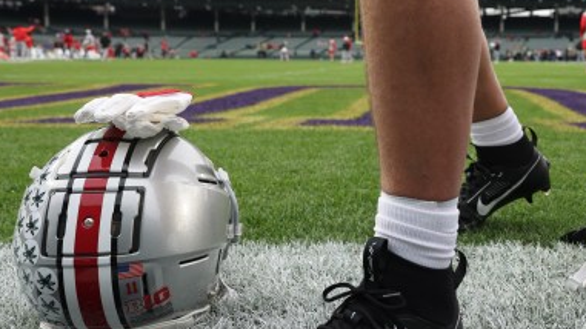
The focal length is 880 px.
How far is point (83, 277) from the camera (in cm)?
93.2
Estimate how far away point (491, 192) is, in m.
1.419
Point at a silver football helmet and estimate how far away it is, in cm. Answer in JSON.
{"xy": [123, 237], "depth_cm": 93.7}
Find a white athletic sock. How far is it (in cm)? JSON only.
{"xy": [419, 229], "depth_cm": 87.9}
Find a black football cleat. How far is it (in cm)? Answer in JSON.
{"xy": [500, 186], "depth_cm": 141.6}
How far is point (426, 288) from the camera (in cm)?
89.1
